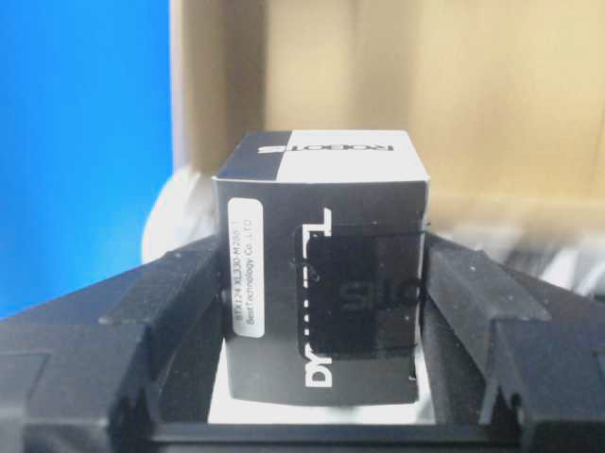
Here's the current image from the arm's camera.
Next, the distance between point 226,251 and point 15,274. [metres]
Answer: 0.320 m
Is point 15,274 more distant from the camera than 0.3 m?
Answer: Yep.
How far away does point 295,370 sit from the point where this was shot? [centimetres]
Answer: About 14.5 cm.
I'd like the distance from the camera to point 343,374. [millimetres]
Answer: Roughly 144 mm from the viewpoint.
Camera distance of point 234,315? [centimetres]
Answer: Approximately 14.2 cm.
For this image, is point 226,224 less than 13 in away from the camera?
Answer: Yep.
